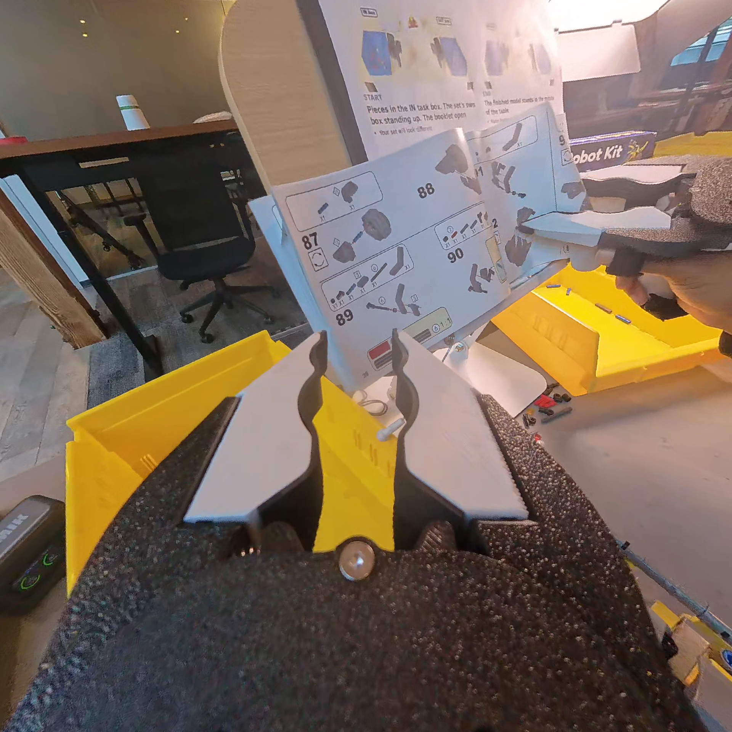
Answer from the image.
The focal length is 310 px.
the surface at <609, 266> vs the surface at <136, 85> closest: the surface at <609, 266>
range to the surface at <7, 5>: 6.8 feet
camera-nearest of the surface at <339, 122> and the surface at <159, 116>: the surface at <339, 122>
less depth (the surface at <620, 182> vs the surface at <193, 109>): the surface at <620, 182>
spatial distance the surface at <193, 109> to the surface at <159, 116>: 1.0 feet
